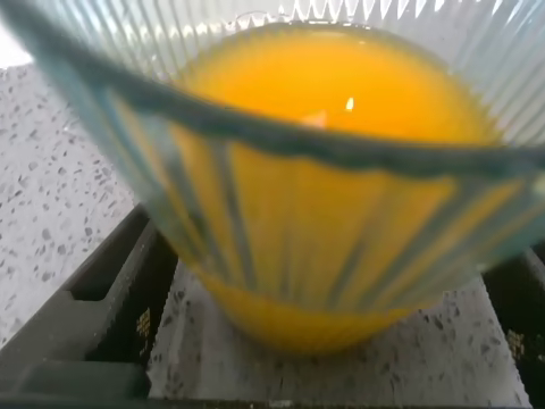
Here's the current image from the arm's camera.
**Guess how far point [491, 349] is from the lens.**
11.4 centimetres

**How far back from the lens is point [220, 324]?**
11.9 centimetres

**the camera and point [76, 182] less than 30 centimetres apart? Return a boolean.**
True

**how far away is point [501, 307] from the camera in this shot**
9.4 centimetres

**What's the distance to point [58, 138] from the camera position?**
16.0 centimetres

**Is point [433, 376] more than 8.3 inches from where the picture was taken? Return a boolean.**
False

